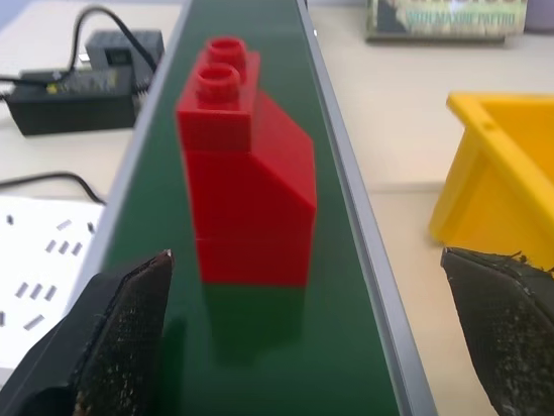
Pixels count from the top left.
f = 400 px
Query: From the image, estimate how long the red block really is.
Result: About 0.067 m.
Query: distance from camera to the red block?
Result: Its depth is about 0.091 m.
